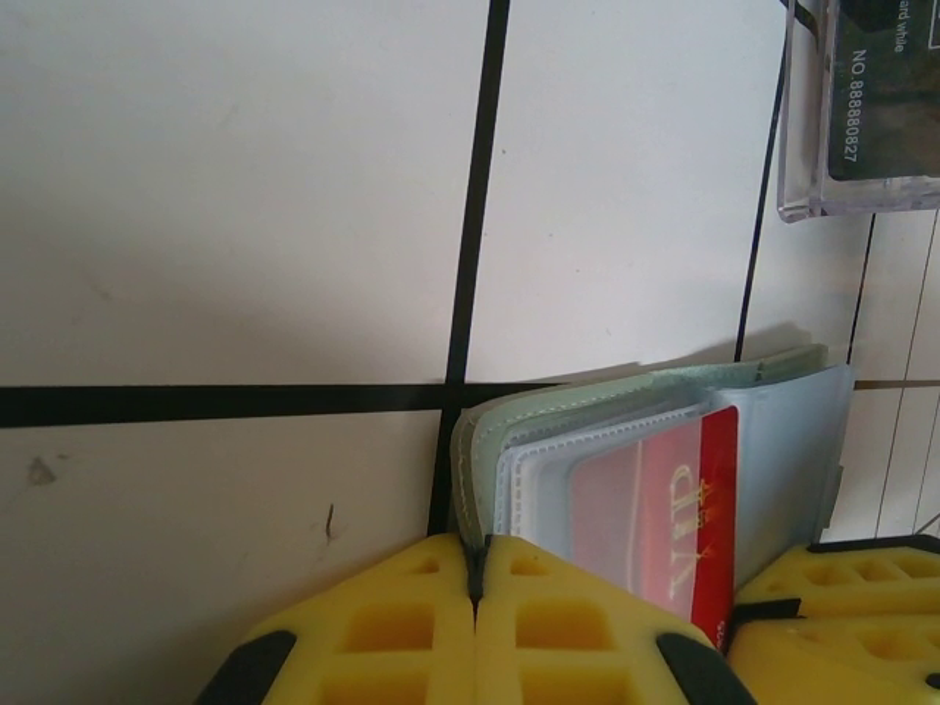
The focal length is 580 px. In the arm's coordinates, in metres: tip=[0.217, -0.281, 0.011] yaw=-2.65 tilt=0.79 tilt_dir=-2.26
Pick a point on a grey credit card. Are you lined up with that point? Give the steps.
Grey credit card: at (886, 59)
Spot straight below the gripper: (458, 557)
Offset right in the picture ≈ 0.125 m
Offset up in the picture ≈ 0.098 m
Picture right, in the arm's axes = (cos(yaw), sin(yaw)) = (cos(-2.65), sin(-2.65)) = (-0.882, -0.472)
Picture up, in the arm's axes = (-sin(yaw), cos(yaw)) = (0.472, -0.882)
Move = offset right * picture right + offset up * picture up = 0.125 * (-0.882, -0.472) + 0.098 * (0.472, -0.882) = (-0.064, -0.145) m
New position = tip + move = (0.217, -0.281) + (-0.064, -0.145) = (0.153, -0.426) m
Distance to move = sqrt((-0.064)^2 + (-0.145)^2) = 0.158 m
Lined up (within 0.02 m)? 0.158 >= 0.02, so no
